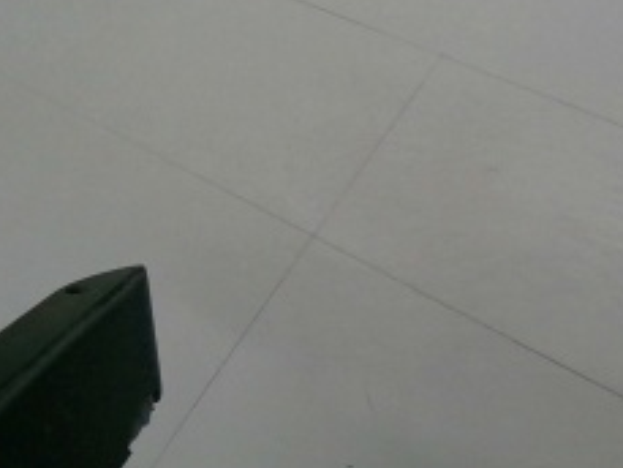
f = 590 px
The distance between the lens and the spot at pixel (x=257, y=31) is 258 millimeters.
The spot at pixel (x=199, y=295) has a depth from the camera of 206 millimeters.
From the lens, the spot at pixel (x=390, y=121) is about 224 millimeters away.
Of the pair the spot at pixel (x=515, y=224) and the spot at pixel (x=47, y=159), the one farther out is the spot at pixel (x=47, y=159).
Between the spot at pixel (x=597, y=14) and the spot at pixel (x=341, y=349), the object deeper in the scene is the spot at pixel (x=597, y=14).
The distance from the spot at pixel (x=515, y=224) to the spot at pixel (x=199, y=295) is 110 millimeters.
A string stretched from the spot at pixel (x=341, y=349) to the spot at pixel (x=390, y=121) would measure 90 millimeters.
